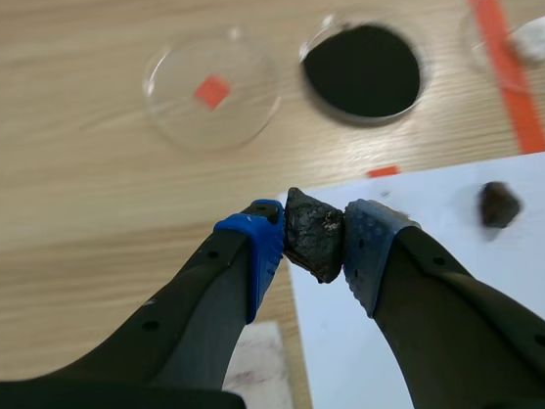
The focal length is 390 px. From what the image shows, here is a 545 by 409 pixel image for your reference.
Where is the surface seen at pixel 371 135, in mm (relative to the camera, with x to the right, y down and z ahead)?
(65, -45, 253)

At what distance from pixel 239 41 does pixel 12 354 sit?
246mm

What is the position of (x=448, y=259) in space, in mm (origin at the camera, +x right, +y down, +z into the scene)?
(48, 15, 104)

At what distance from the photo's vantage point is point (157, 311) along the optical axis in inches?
3.24

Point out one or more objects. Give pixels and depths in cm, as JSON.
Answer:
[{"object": "paper", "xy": [482, 255], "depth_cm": 23.1}]

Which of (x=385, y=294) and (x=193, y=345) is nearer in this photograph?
(x=193, y=345)

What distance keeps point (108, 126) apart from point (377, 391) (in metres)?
0.234

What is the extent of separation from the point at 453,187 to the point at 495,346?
18.5 centimetres

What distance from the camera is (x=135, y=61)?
269 mm

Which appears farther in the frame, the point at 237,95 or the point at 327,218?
the point at 237,95

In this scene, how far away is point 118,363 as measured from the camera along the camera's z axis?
69mm

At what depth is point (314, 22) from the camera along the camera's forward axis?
0.276 m

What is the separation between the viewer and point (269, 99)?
10.26 inches

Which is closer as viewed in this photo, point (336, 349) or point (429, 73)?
point (336, 349)

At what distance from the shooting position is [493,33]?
10.69 inches

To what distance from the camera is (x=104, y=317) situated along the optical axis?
0.737 feet

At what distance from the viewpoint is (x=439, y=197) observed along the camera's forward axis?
24.1 centimetres

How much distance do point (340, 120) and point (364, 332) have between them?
13.4 centimetres
